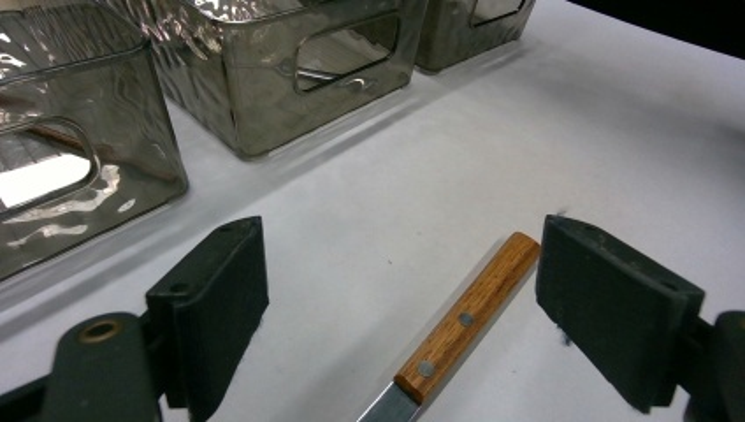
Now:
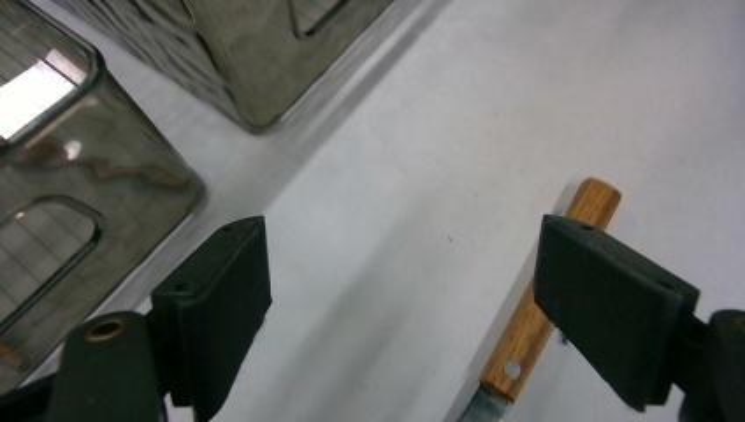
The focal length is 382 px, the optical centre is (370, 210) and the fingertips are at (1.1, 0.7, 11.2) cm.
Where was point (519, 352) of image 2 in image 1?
[434, 354]
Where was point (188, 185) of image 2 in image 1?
[176, 181]
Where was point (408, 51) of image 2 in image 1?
[383, 130]
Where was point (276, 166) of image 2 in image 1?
[254, 185]
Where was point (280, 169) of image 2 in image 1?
[256, 188]
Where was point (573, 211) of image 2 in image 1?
[499, 253]
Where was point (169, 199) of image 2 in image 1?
[153, 187]
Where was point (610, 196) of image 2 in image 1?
[531, 246]
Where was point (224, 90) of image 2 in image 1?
[228, 113]
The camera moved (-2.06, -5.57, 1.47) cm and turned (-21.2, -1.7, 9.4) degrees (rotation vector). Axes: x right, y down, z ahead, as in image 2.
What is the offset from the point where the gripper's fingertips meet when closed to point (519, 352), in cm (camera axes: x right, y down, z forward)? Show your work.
In image 1: (434, 354)
Lens distortion: small
Without the rotation = (434, 354) rotated by (21.2, 1.7, -9.4) degrees = (452, 195)
Disparity in y = 195 - 352 = -157 px
Pixels from centre = 195 - 210 = -15 px
Depth = (focal length × move down - pixels from centre × move ahead) / disparity = (382 × (-5.57) - (-15) × 1.47) / (-157) = (-2127.74 - (-22.05)) / (-157) = -2105.69 / (-157) = 13.4 cm
Right of the camera = (x - centre x) × depth / focal length = (519 - 370) × 13.4 / 382 = 5.2 cm
Down from the camera = (y - centre y) × depth / focal length = (352 - 210) × 13.4 / 382 = 5.0 cm
Offset = (right, down, depth) - fingertips = (5.2, 5.0, 13.4) - (1.1, 0.7, 11.2) = (4.1, 4.3, 2.2) cm
Between the fingers? no
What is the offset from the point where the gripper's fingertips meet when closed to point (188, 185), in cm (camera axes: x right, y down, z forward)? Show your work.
In image 1: (176, 181)
Lens distortion: small
Without the rotation = (176, 181) rotated by (21.2, 1.7, -9.4) degrees = (160, 65)
Disparity in y = 65 - 185 = -120 px
Pixels from centre = 65 - 210 = -145 px
Depth = (focal length × move down - pixels from centre × move ahead) / disparity = (382 × (-5.57) - (-145) × 1.47) / (-120) = (-2127.74 - (-213.15)) / (-120) = -1914.59 / (-120) = 16.0 cm
Right of the camera = (x - centre x) × depth / focal length = (188 - 370) × 16.0 / 382 = -7.6 cm
Down from the camera = (y - centre y) × depth / focal length = (185 - 210) × 16.0 / 382 = -1.0 cm
Offset = (right, down, depth) - fingertips = (-7.6, -1.0, 16.0) - (1.1, 0.7, 11.2) = (-8.7, -1.7, 4.8) cm
Between the fingers? no
